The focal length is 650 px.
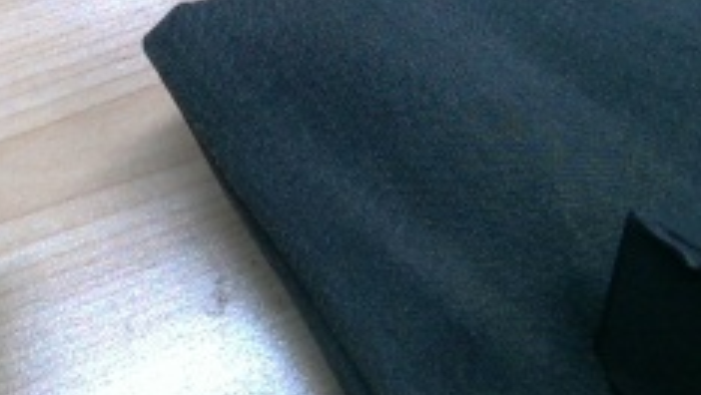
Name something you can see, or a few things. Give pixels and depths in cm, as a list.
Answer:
- skirt (444, 184): 9.8 cm

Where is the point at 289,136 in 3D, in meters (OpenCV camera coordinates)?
(-0.009, -0.009, 0.097)

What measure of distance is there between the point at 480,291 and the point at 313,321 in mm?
23

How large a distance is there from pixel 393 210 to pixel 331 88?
2.1 centimetres

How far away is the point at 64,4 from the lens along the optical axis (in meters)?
0.12

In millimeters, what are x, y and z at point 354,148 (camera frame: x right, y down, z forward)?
(0, -7, 98)

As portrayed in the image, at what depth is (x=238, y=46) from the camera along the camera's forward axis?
3.92 inches

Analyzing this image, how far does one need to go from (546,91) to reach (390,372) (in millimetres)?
52

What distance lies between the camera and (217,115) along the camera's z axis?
0.10 meters

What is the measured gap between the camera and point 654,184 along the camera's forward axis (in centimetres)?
10.4

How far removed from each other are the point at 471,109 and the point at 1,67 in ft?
0.27

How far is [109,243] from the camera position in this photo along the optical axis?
9.9 centimetres

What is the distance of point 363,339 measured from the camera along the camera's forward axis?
86 millimetres

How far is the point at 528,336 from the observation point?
0.297ft

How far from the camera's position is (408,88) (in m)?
0.10
